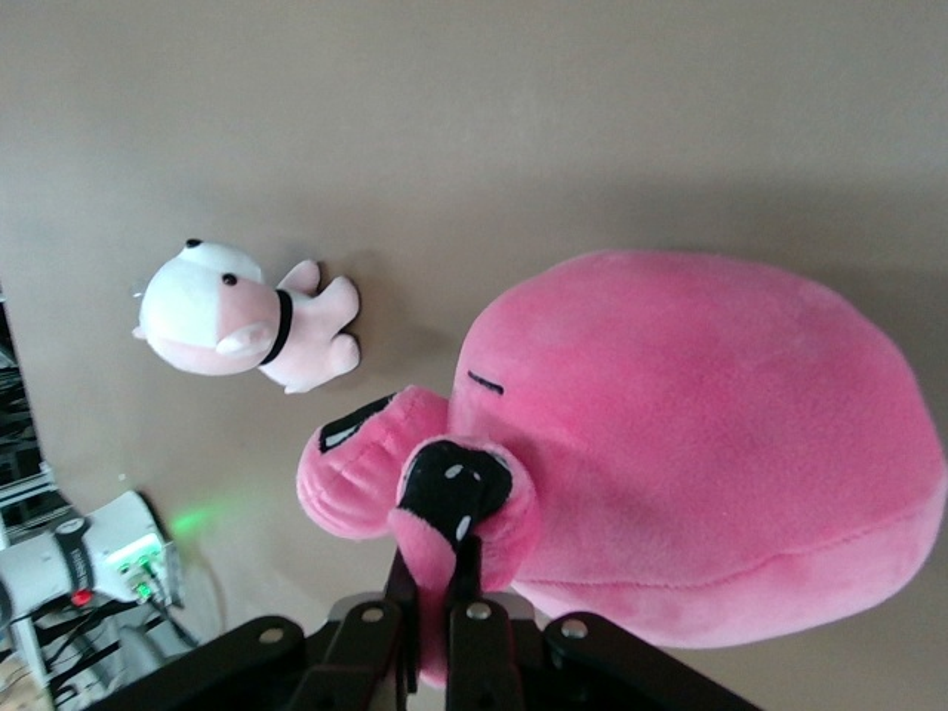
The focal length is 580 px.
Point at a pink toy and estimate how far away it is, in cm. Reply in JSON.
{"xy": [212, 319], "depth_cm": 44.4}
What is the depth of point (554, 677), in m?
0.106
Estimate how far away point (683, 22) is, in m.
0.318
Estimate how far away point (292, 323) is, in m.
0.507
